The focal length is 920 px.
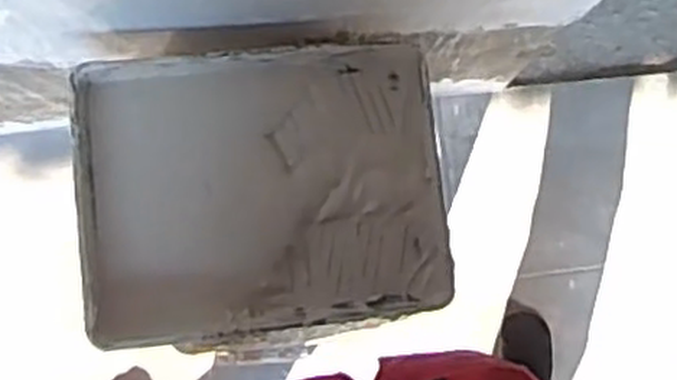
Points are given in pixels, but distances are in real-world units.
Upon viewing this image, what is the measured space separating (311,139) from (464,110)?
527 mm

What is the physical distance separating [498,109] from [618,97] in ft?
0.616

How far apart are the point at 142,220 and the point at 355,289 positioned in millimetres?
224

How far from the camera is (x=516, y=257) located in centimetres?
138.5

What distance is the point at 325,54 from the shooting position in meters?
0.942

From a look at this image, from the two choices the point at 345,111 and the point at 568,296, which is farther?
the point at 568,296

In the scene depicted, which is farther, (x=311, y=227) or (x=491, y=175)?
(x=491, y=175)

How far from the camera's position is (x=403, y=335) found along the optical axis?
1340 mm

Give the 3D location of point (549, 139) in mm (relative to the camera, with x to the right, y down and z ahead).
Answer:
(326, -78, 1407)

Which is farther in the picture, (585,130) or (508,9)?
(585,130)

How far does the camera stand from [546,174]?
140.6cm

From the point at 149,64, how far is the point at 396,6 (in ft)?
0.831

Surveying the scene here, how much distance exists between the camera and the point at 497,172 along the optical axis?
1.405 meters

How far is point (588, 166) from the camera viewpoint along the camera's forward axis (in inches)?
55.09

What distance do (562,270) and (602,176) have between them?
0.520 ft

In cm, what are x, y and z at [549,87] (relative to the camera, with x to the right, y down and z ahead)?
(33.3, -16.2, 143.5)

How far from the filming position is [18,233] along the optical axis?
4.627ft

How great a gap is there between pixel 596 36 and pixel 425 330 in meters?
0.546

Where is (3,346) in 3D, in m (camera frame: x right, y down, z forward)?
(-0.494, 0.229, 1.409)

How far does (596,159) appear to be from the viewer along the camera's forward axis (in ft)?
4.600

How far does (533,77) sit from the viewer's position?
1.447 m
